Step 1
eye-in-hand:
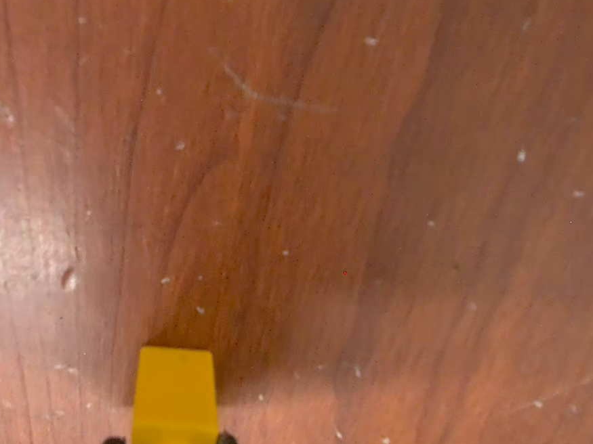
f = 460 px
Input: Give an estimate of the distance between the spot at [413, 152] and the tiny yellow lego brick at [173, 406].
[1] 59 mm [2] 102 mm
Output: [1] 59 mm
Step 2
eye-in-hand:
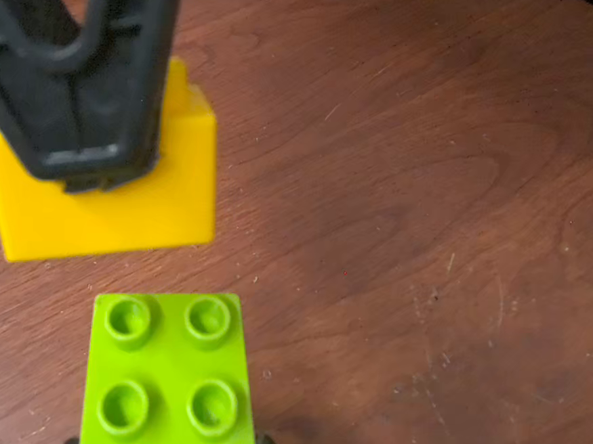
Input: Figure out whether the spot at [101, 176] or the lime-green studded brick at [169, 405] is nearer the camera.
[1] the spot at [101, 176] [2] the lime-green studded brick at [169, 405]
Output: [1] the spot at [101, 176]
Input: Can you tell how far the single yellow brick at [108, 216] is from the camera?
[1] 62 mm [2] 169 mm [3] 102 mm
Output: [1] 62 mm
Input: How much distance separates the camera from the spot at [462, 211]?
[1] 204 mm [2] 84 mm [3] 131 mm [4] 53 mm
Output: [1] 204 mm
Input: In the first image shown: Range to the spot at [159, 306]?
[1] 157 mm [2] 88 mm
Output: [2] 88 mm
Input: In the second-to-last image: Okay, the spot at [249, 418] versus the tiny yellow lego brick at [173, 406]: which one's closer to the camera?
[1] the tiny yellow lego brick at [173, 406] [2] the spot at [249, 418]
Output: [1] the tiny yellow lego brick at [173, 406]
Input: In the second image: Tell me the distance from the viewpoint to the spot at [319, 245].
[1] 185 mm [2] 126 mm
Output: [1] 185 mm
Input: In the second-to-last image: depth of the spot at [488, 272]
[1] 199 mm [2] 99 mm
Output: [2] 99 mm
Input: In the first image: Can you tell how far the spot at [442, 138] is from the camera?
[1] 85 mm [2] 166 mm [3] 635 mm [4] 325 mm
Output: [1] 85 mm
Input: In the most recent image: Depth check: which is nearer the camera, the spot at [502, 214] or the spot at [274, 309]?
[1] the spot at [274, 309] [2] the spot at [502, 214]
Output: [1] the spot at [274, 309]
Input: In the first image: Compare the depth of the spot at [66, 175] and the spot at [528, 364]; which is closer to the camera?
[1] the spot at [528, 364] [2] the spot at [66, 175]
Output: [2] the spot at [66, 175]
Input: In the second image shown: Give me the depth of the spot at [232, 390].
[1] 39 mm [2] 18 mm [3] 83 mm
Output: [3] 83 mm
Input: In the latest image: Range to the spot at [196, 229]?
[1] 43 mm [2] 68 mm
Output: [2] 68 mm
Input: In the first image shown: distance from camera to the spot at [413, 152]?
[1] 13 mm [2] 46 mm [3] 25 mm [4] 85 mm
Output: [4] 85 mm
